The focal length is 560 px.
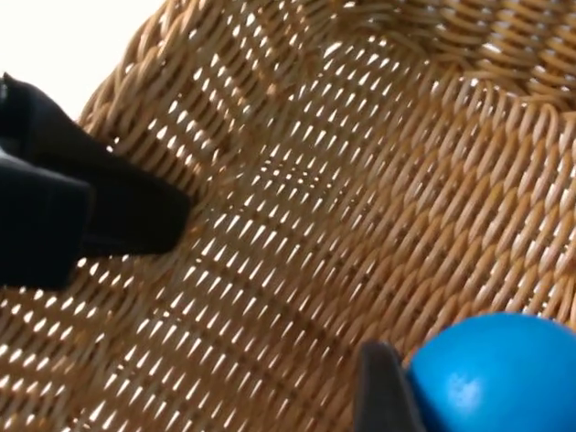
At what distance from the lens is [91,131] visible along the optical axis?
183mm

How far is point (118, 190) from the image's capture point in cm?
18.4

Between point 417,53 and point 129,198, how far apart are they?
162 mm

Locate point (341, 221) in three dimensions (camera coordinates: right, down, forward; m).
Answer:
(0.024, 0.002, 0.250)

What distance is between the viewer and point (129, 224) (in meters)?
0.193

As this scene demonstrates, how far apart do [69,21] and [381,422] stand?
0.474 m

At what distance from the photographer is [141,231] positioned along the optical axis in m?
0.198

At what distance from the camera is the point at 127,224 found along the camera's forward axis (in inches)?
7.55

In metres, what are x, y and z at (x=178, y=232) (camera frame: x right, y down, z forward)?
(-0.042, 0.006, 0.216)

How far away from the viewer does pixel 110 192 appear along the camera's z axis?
18.2cm

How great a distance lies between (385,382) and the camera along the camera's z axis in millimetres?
96

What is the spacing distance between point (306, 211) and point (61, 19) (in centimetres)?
33.6

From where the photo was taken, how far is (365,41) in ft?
0.903

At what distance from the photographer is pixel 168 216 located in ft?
0.679

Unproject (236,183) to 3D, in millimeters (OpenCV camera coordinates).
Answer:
(-24, -15, 257)
